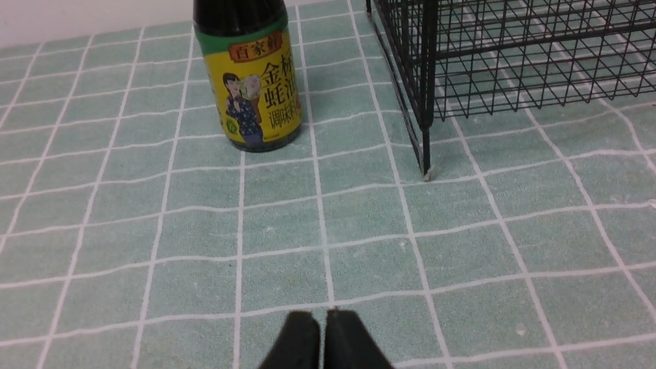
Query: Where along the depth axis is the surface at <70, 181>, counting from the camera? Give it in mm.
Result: Maybe 377 millimeters.
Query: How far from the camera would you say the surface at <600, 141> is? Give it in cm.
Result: Looks like 36.4 centimeters.
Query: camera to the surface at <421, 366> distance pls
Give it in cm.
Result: Maybe 25.2 centimeters.
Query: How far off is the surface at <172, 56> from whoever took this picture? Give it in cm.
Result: 50.4 centimeters or so.
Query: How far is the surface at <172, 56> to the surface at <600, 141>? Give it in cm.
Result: My estimate is 34.0 centimeters.
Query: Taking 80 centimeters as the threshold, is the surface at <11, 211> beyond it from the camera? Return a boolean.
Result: False
